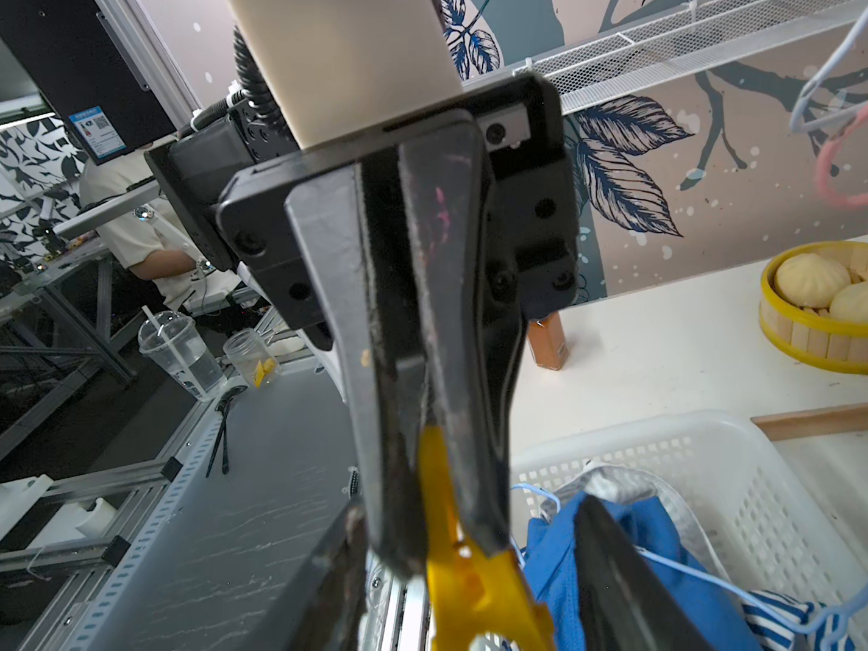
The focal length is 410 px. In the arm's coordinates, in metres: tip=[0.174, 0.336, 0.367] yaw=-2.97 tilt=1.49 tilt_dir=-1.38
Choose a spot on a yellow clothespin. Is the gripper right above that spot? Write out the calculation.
Yellow clothespin: pixel (475, 597)
Spot straight below the gripper: (470, 515)
Gap right in the image ≈ 0.003 m
Gap up in the image ≈ -0.019 m
Image right, in the arm's axes = (cos(yaw), sin(yaw)) = (cos(-2.97), sin(-2.97)) = (-0.985, -0.171)
Image up, in the arm's axes = (-sin(yaw), cos(yaw)) = (0.171, -0.985)
Move = gap right × image right + gap up × image up = 0.003 × (-0.985, -0.171) + (-0.019) × (0.171, -0.985) = (-0.006, 0.018) m
Goal = tip + move = (0.174, 0.336) + (-0.006, 0.018) = (0.168, 0.354) m
Distance to move = √((-0.006)² + 0.018²) = 0.019 m
Lined up (within 0.02 m)? 0.019 < 0.02, so yes
